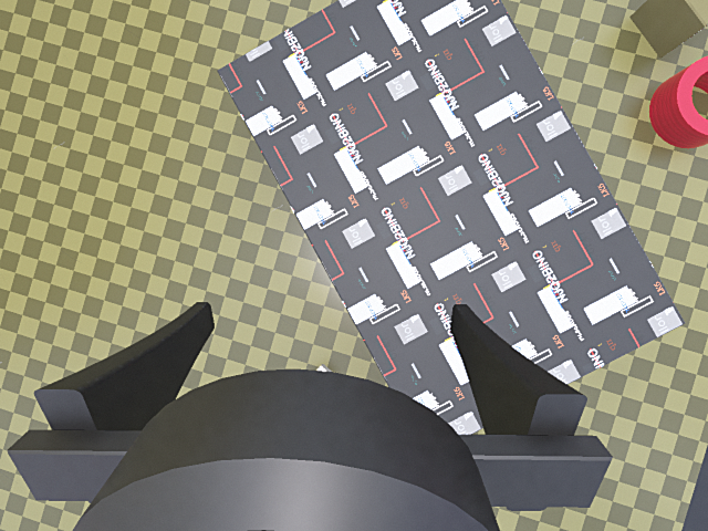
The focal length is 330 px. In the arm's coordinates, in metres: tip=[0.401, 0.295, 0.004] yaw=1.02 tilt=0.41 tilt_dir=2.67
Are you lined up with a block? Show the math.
Block: pixel (670, 22)
Where the gripper would land: (345, 296)
Offset right in the image ≈ 0.193 m
Offset up in the image ≈ 0.167 m
Image right, in the arm's axes = (cos(yaw), sin(yaw)) = (cos(1.02), sin(1.02)) = (0.523, 0.852)
Image up, in the arm's axes = (-sin(yaw), cos(yaw)) = (-0.852, 0.523)
Move = offset right · image right + offset up · image up = 0.193 · (0.523, 0.852) + 0.167 · (-0.852, 0.523) = (-0.041, 0.252) m
New position = tip + move = (0.401, 0.295) + (-0.041, 0.252) = (0.360, 0.547) m
Distance to move = √((-0.041)² + 0.252²) = 0.255 m
Lined up (within 0.02 m)? 0.255 ≥ 0.02, so no
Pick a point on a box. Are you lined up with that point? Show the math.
Box: pixel (447, 193)
Where the gripper would land: (345, 296)
Offset right in the image ≈ 0.055 m
Offset up in the image ≈ 0.058 m
Image right, in the arm's axes = (cos(yaw), sin(yaw)) = (cos(1.02), sin(1.02)) = (0.523, 0.852)
Image up, in the arm's axes = (-sin(yaw), cos(yaw)) = (-0.852, 0.523)
Move = offset right · image right + offset up · image up = 0.055 · (0.523, 0.852) + 0.058 · (-0.852, 0.523) = (-0.021, 0.077) m
New position = tip + move = (0.401, 0.295) + (-0.021, 0.077) = (0.380, 0.372) m
Distance to move = √((-0.021)² + 0.077²) = 0.080 m
Lined up (within 0.02 m)? 0.080 ≥ 0.02, so no
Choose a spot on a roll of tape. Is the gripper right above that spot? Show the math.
Roll of tape: pixel (678, 107)
Where the gripper would land: (345, 296)
Offset right in the image ≈ 0.197 m
Offset up in the image ≈ 0.115 m
Image right, in the arm's axes = (cos(yaw), sin(yaw)) = (cos(1.02), sin(1.02)) = (0.523, 0.852)
Image up, in the arm's axes = (-sin(yaw), cos(yaw)) = (-0.852, 0.523)
Move = offset right · image right + offset up · image up = 0.197 · (0.523, 0.852) + 0.115 · (-0.852, 0.523) = (0.005, 0.228) m
New position = tip + move = (0.401, 0.295) + (0.005, 0.228) = (0.406, 0.523) m
Distance to move = √(0.005² + 0.228²) = 0.228 m
Lined up (within 0.02 m)? 0.228 ≥ 0.02, so no
